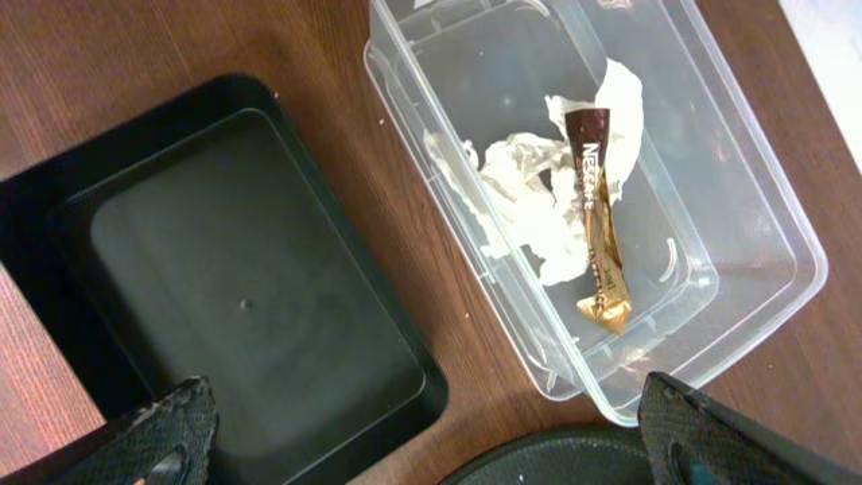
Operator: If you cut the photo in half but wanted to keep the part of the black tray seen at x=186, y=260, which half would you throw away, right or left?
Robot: right
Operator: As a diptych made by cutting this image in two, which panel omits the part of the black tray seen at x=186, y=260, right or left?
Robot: right
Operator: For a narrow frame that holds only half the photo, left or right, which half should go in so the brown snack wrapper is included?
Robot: right
